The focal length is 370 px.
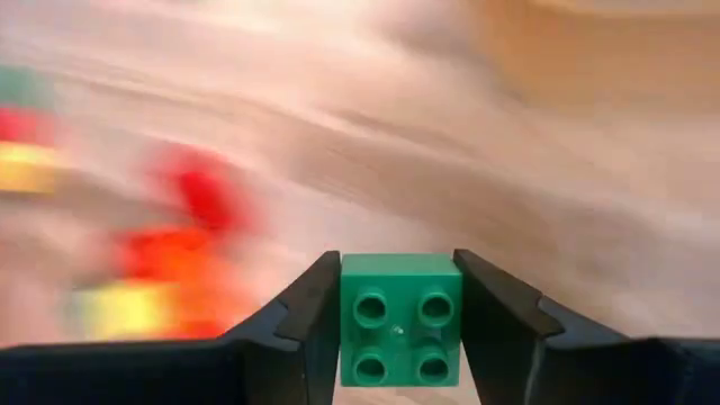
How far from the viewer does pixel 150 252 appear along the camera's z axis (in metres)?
0.226

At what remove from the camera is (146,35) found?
0.275 metres

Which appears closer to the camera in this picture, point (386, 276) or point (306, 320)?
point (306, 320)

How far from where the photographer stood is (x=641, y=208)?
0.539ft

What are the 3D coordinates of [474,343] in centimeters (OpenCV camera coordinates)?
(2.5, 3.3, 8.6)

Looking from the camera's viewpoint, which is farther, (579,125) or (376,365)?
(579,125)

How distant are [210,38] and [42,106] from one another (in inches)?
6.99

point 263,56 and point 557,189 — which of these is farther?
point 263,56

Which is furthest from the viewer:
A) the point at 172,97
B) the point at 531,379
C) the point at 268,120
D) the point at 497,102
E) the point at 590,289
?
the point at 172,97

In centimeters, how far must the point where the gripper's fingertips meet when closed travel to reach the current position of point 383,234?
9.2

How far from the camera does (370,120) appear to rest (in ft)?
0.690

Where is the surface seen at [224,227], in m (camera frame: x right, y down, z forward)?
(-0.087, 0.015, 0.221)

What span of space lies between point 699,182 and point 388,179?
141mm

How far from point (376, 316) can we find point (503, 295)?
30mm

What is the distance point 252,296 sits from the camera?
22.4 cm

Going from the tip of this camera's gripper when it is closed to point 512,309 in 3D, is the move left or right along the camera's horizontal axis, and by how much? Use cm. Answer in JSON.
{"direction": "right", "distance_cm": 1.7}

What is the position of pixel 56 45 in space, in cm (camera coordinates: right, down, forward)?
(-26.4, -13.4, 30.7)

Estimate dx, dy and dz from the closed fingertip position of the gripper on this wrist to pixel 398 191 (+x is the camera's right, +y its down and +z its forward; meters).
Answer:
(0.007, -0.025, 0.092)

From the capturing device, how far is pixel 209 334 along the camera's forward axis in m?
0.220

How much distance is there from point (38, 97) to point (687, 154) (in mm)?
454

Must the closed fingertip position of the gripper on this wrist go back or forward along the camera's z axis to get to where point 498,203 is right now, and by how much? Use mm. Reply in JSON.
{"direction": "forward", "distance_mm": 75}

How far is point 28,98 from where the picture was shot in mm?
313

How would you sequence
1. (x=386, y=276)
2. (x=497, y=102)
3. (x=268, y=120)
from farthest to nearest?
1. (x=268, y=120)
2. (x=497, y=102)
3. (x=386, y=276)

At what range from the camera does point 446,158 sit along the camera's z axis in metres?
0.195

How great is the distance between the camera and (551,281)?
17.3cm

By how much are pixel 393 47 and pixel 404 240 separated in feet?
0.362
